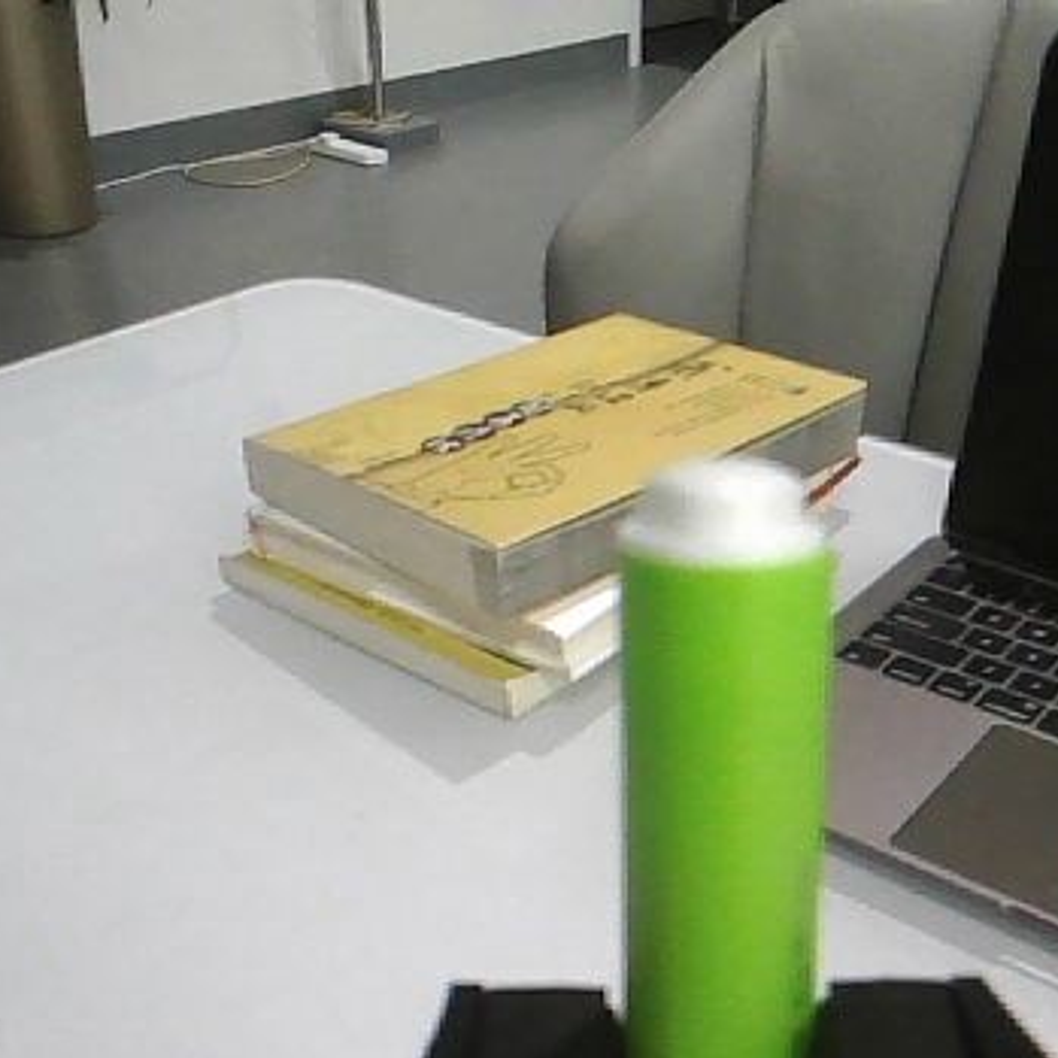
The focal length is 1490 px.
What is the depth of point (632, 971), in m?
0.105
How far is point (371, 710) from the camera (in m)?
0.533
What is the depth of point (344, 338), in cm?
83.9
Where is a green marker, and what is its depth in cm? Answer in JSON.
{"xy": [726, 562], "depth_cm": 9.2}
